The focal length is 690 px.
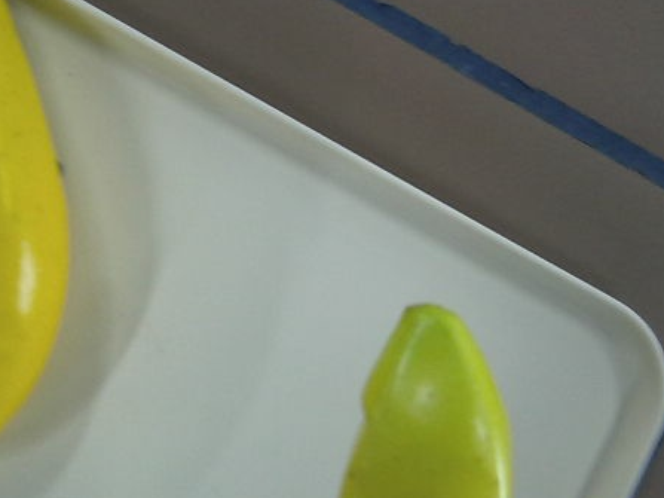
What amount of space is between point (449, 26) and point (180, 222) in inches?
4.70

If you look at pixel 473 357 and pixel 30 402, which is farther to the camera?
pixel 30 402

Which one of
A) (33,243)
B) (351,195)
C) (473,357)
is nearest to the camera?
(473,357)

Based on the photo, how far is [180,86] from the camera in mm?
244

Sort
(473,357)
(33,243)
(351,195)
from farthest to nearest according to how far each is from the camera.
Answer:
(351,195) → (33,243) → (473,357)

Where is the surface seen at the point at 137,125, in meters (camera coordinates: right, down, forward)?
(-0.069, -0.044, 0.245)

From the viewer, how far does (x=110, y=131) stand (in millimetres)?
245

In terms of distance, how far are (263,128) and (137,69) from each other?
0.050 meters

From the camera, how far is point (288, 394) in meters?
0.245

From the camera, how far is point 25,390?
22.1 centimetres

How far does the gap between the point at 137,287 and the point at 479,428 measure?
14.9 cm

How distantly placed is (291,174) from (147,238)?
0.055 metres

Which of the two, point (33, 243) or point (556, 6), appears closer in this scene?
point (33, 243)

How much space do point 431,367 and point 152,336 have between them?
5.29 inches

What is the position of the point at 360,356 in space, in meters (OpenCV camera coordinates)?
(0.010, 0.037, 0.244)

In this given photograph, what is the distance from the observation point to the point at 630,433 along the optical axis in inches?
9.55

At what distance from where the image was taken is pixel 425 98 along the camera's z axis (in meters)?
0.246

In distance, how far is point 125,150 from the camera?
0.245 meters

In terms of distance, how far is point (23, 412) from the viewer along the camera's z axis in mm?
247

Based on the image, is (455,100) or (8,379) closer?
(8,379)

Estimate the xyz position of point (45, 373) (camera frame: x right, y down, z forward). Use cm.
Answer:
(-10.0, 4.3, 24.7)

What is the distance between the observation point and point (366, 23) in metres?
0.246
